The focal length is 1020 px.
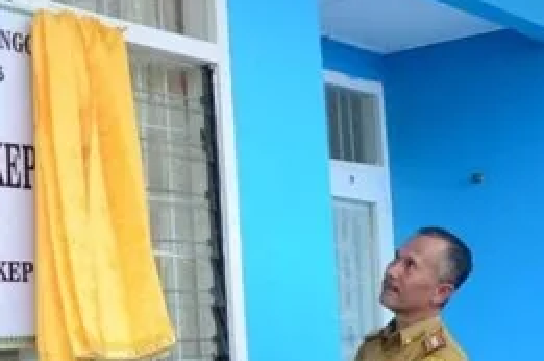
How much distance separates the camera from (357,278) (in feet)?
16.2

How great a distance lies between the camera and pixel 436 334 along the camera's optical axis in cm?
253

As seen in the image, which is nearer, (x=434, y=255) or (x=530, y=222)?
(x=434, y=255)

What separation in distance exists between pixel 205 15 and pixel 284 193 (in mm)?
520

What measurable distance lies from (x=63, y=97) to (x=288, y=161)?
89cm

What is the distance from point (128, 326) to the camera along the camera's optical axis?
2100 mm

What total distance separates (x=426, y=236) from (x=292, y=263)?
0.39m

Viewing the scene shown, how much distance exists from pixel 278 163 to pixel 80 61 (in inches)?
30.7

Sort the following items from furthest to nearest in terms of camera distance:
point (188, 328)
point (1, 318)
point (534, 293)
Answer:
point (534, 293) > point (188, 328) > point (1, 318)

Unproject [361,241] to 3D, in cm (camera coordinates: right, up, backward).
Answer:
(42, -29, -501)

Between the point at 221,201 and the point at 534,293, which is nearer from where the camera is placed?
the point at 221,201

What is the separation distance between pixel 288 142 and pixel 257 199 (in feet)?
0.76

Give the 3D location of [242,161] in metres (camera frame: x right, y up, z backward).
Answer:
(-0.08, 0.05, -2.67)

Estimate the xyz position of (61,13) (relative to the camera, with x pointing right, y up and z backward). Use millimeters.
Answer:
(-453, 361, -2193)

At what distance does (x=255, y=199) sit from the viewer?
2.69 metres

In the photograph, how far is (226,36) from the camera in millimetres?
2680

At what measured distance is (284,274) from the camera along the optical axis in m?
2.76

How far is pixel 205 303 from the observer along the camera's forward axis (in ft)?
8.49

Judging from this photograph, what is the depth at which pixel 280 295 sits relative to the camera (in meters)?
2.73

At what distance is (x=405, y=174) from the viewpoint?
17.0 feet

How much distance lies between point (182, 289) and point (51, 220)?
582mm

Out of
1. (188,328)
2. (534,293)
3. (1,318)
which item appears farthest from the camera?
(534,293)

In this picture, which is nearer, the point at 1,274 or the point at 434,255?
the point at 1,274
